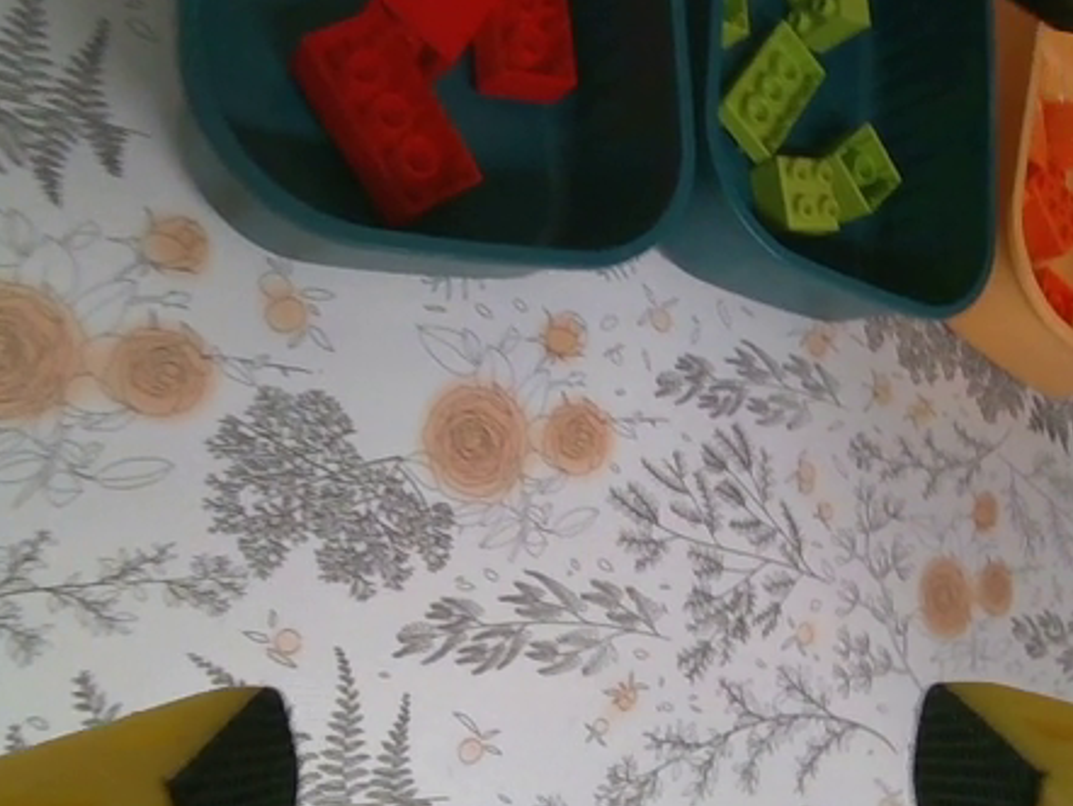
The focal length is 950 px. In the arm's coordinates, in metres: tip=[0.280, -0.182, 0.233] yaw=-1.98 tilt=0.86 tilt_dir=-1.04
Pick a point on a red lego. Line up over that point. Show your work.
Red lego: at (525, 64)
Where the gripper would land: (170, 638)
Error right in the image ≈ 0.099 m
Error up in the image ≈ 0.199 m
Image right, in the arm's axes = (cos(yaw), sin(yaw)) = (cos(-1.98), sin(-1.98)) = (-0.398, -0.917)
Image up, in the arm's axes = (-sin(yaw), cos(yaw)) = (0.917, -0.398)
Move = error right * image right + error up * image up = 0.099 * (-0.398, -0.917) + 0.199 * (0.917, -0.398) = (0.143, -0.170) m
New position = tip + move = (0.280, -0.182) + (0.143, -0.170) = (0.423, -0.352) m
Length of the move = sqrt(0.143^2 + (-0.170)^2) = 0.222 m
Lined up before moving (within 0.02 m)? 0.222 >= 0.02, so no
